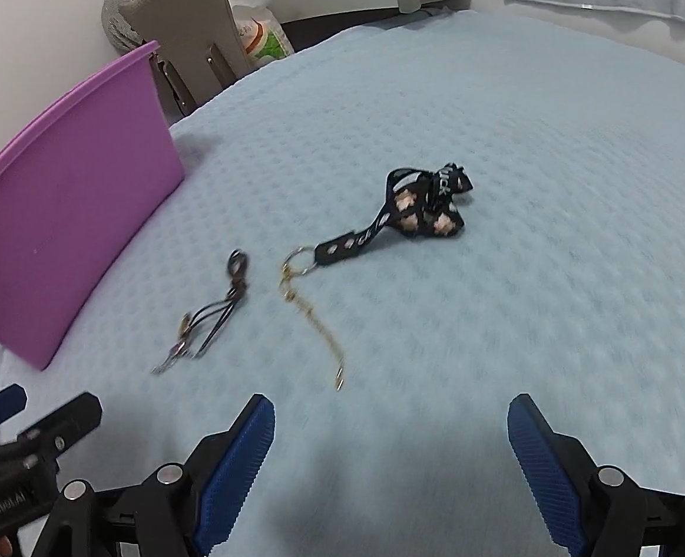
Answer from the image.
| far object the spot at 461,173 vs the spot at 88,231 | The spot at 88,231 |
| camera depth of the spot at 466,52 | 0.54 metres |
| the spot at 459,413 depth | 0.17 metres |
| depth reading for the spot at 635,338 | 0.16 metres |
